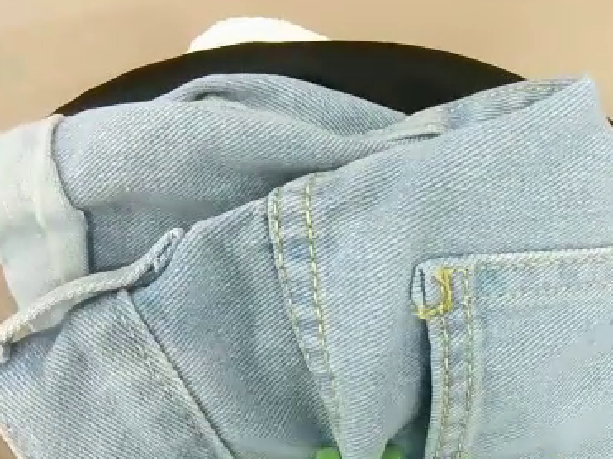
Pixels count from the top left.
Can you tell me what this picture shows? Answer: A crumpled piece of light blue denim clothing fills most of the view, with a dark curved shape and something white behind it on a beige surface.
Let me know the depth of the light denim garment near <314, 261>. Round it. Answer: The picture puts the light denim garment near <314, 261> at a depth of 12 cm.
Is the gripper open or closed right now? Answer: I can't tell, because only small bits of green show at the bottom edge and the rest of the gripper is out of view.
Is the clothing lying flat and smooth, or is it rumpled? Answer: Rumpled, with loose folds
I'd like the distance from the camera to the surface at <417, 264>. Round it. Answer: The depth of the surface at <417, 264> is 12 cm.
